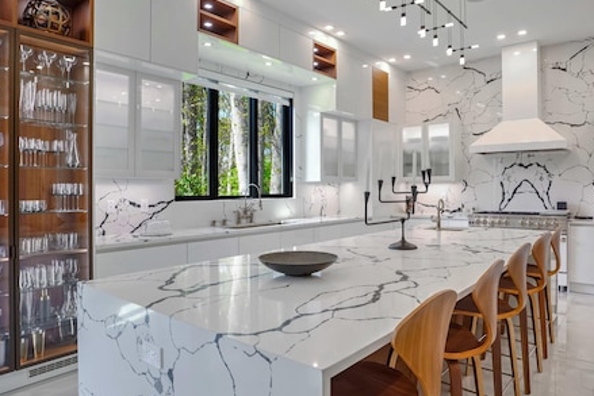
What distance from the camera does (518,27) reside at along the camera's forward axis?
485 cm

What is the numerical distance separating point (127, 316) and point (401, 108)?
5962 mm

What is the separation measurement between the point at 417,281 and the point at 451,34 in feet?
13.9

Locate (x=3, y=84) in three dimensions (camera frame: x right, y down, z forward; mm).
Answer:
(-1892, -739, 2816)

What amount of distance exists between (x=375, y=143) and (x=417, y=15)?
2.05 metres

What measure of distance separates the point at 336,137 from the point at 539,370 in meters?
3.67

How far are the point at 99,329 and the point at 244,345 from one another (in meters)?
0.83

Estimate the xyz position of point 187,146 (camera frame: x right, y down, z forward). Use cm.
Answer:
(-114, -55, 451)

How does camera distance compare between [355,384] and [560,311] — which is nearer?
[355,384]

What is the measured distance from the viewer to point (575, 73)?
534 cm

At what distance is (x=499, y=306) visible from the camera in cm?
247

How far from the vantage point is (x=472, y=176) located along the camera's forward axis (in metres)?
6.23

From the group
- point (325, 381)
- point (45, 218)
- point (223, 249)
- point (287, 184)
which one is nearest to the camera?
point (325, 381)

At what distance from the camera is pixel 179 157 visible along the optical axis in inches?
152

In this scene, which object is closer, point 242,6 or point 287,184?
point 242,6

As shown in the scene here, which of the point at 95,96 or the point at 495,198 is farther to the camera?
the point at 495,198

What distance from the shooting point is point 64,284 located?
3.10 meters

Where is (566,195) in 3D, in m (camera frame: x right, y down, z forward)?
(3.58, -0.04, 5.46)

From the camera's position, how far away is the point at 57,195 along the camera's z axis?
10.3 ft

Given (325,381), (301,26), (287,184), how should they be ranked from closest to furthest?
1. (325,381)
2. (301,26)
3. (287,184)

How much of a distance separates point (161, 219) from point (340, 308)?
9.90 feet

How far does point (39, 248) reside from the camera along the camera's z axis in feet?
9.79

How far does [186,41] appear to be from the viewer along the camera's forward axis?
363 centimetres
